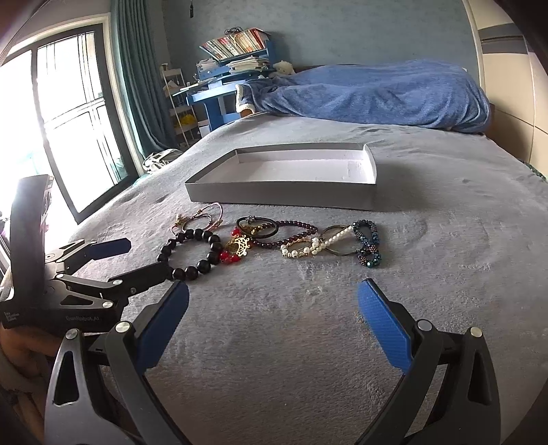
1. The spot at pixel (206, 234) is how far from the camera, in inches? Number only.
9.7
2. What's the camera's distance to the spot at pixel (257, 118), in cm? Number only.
92.6
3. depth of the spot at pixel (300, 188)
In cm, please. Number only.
25.9
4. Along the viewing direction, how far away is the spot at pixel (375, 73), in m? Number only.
0.846
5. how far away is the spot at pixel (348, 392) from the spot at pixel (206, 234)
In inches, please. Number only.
8.6
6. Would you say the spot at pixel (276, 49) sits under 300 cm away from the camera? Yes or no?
Yes.
